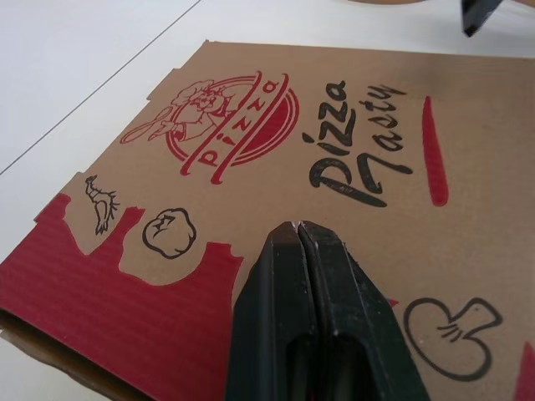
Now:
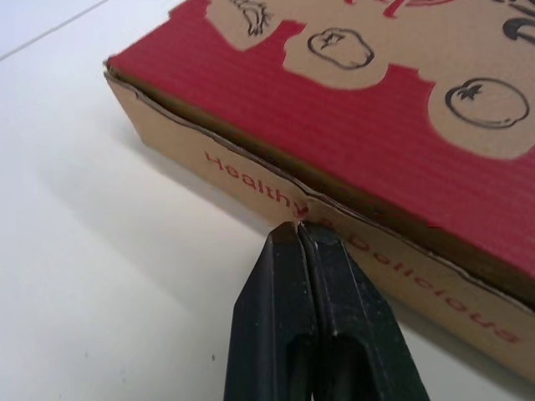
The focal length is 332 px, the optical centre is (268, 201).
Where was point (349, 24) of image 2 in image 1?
[181, 201]
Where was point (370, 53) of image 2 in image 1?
[193, 234]
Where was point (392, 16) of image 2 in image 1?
[218, 182]
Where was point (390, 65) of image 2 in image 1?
[208, 245]
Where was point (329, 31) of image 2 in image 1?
[162, 214]
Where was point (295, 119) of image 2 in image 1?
[119, 332]
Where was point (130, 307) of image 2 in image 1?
out of view
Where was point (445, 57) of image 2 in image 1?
[256, 223]
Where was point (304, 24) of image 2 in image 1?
[143, 210]
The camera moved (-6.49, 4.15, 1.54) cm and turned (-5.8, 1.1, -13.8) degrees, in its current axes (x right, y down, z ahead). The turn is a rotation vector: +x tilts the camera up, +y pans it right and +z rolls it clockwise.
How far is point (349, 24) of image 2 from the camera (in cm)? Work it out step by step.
In image 1: (181, 201)
Lens distortion: small
Without the rotation = (181, 201) rotated by (5.8, -1.1, 13.8) degrees = (180, 146)
Disparity in x = 180 - 349 = -169 px
Pixels from centre = 180 - 268 = -88 px
Depth = (focal length * move right - pixels from centre * move ahead) / disparity = (332 * (-6.49) - (-88) * 1.54) / (-169) = (-2154.68 - (-135.52)) / (-169) = -2019.16 / (-169) = 11.9 cm
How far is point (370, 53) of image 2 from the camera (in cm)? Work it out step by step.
In image 1: (193, 234)
Lens distortion: small
Without the rotation = (193, 234) rotated by (5.8, -1.1, 13.8) degrees = (185, 181)
Disparity in x = 185 - 370 = -185 px
Pixels from centre = 185 - 268 = -83 px
Depth = (focal length * move right - pixels from centre * move ahead) / disparity = (332 * (-6.49) - (-83) * 1.54) / (-185) = (-2154.68 - (-127.82)) / (-185) = -2026.86 / (-185) = 11.0 cm
